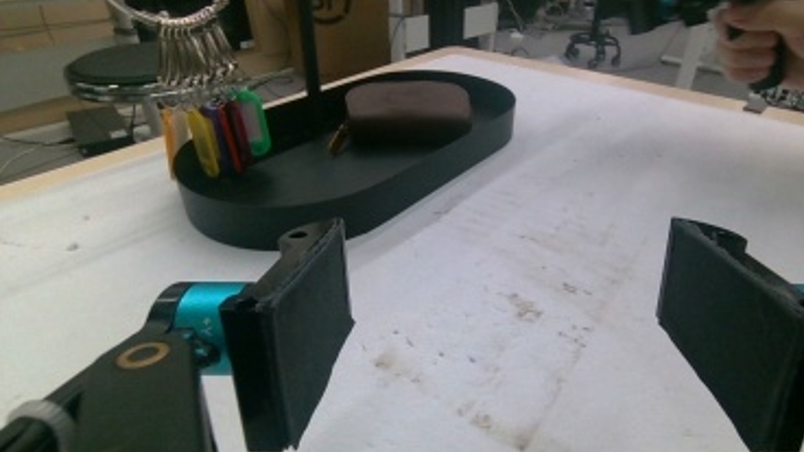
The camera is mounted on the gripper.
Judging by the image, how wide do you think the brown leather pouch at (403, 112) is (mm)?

101 mm.

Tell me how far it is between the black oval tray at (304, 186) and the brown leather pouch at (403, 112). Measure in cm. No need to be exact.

11 cm.

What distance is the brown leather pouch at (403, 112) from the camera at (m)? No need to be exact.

0.39 m.

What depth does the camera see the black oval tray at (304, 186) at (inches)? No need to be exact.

13 in.

